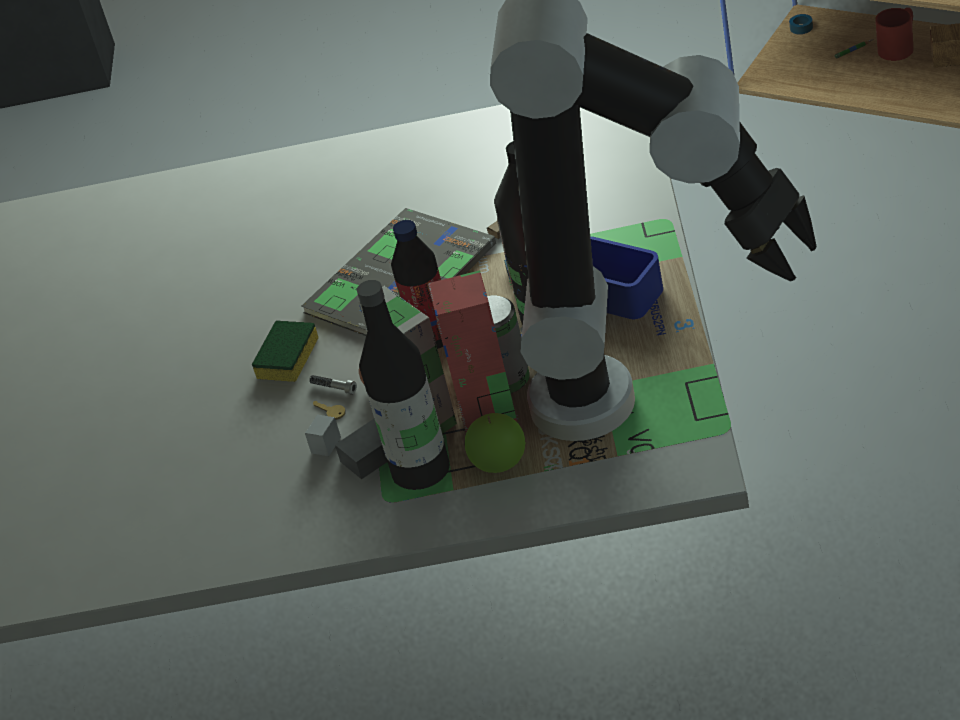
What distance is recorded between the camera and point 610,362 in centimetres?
266.7

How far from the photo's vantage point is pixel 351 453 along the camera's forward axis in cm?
263.4

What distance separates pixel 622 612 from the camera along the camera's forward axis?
324.1 cm

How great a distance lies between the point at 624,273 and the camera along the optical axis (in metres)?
2.838

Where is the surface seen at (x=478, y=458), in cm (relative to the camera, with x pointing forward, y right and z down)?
(256.8, -0.2, 12.2)

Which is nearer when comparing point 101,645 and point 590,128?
point 590,128

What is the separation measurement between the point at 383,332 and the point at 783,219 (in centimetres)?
49.1

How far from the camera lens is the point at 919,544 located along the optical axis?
3.232 meters

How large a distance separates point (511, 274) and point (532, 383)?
0.147 meters

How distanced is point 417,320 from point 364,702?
0.864m

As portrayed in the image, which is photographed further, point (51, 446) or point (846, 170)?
point (846, 170)

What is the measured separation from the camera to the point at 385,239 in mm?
2989

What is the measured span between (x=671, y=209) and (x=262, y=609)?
990 mm

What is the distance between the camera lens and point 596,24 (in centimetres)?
451.8

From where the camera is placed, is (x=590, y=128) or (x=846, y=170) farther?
(x=846, y=170)

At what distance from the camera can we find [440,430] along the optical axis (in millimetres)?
2591

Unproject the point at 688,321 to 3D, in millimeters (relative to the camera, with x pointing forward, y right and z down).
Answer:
(2753, 277, -51)
